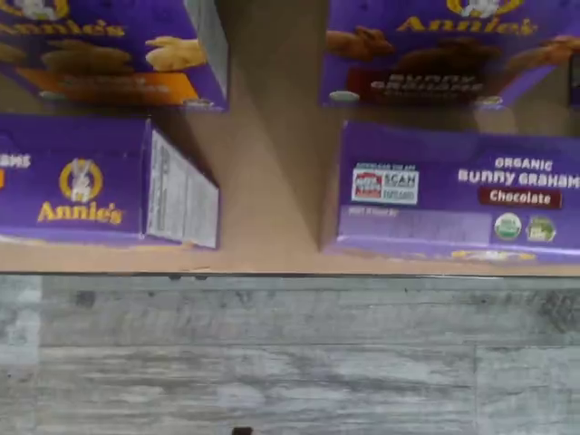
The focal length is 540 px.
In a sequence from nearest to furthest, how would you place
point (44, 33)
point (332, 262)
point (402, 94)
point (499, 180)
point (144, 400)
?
point (499, 180) < point (44, 33) < point (402, 94) < point (332, 262) < point (144, 400)

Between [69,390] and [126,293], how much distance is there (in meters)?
0.094

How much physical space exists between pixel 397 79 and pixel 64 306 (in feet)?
1.095

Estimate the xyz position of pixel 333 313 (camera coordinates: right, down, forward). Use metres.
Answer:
(0.031, 0.074, 0.473)

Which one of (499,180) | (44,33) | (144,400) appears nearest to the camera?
(499,180)

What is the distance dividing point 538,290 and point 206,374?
0.295 metres

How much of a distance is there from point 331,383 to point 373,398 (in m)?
0.038

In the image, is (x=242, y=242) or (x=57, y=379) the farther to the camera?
(x=57, y=379)

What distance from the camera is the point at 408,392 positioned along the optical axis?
18.41 inches

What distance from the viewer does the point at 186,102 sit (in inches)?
15.38

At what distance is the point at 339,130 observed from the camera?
411mm

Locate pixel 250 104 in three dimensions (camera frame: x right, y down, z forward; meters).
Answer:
(-0.036, -0.093, 0.412)

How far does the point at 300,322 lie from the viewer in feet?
1.550

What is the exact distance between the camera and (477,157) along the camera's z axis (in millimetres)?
207

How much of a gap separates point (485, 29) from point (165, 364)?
35.7 cm

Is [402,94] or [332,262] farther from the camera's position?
[332,262]

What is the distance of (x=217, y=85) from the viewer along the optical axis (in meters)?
0.359

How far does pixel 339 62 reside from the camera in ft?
1.066

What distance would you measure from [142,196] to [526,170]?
0.145 m

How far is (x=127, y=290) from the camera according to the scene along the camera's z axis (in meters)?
0.474

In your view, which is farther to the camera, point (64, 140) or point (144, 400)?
point (144, 400)

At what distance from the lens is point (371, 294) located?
474mm

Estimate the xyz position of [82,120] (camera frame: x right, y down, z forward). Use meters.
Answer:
(-0.083, -0.041, 0.212)
